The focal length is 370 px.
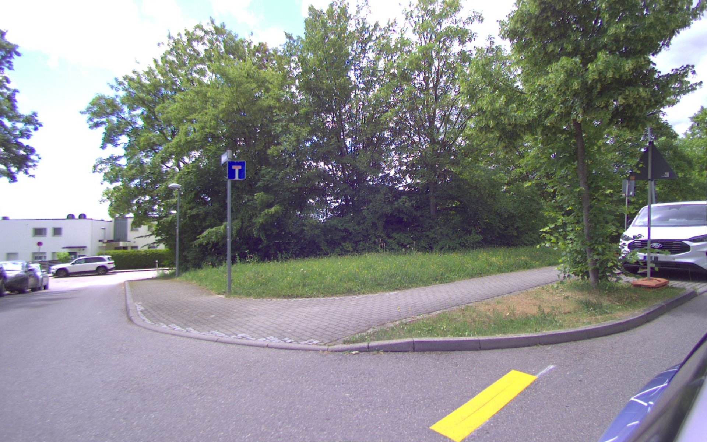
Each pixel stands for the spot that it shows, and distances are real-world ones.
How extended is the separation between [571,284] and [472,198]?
10.7 m

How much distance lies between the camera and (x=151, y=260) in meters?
38.2

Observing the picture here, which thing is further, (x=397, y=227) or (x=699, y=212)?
(x=397, y=227)

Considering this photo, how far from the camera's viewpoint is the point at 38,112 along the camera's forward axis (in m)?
17.6

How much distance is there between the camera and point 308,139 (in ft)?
62.5

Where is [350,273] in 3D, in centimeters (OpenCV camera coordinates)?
(3, 127, 850)

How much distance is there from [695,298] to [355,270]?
6515 millimetres

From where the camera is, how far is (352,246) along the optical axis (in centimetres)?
1673

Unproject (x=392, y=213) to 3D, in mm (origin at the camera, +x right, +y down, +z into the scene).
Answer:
(2254, -141, 18918)

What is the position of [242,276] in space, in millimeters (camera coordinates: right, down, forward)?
(-2650, 1435, 9092)

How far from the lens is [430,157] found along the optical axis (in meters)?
16.5

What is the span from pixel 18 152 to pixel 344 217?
1374 cm

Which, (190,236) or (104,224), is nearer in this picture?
(190,236)

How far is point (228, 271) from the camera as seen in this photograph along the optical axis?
417 inches

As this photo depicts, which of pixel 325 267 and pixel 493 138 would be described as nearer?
pixel 493 138

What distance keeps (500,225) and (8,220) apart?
50.3 metres

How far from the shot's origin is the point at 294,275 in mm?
8565

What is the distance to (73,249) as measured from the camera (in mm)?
40853

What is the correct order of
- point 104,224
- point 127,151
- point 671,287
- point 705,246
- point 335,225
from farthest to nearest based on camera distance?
1. point 104,224
2. point 127,151
3. point 335,225
4. point 705,246
5. point 671,287

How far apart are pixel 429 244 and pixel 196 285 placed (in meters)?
10.0

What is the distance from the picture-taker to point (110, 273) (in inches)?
1277

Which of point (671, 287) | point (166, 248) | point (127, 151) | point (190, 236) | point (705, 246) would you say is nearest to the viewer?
point (671, 287)

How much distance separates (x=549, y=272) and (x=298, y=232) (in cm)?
1033
